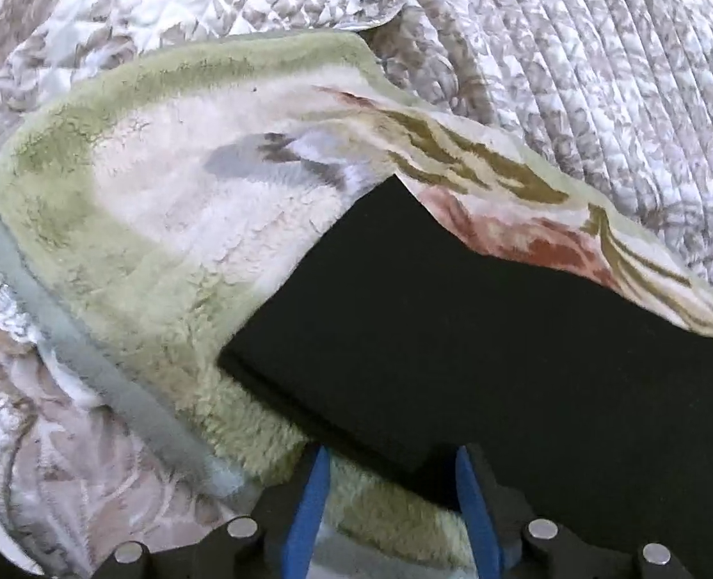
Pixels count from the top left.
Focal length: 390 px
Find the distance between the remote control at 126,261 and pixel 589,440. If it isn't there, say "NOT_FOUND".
NOT_FOUND
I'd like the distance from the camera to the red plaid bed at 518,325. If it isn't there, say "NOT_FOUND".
NOT_FOUND
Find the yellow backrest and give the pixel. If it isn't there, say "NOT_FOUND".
NOT_FOUND
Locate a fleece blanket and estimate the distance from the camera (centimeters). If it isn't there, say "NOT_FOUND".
140,244, 14.3 cm
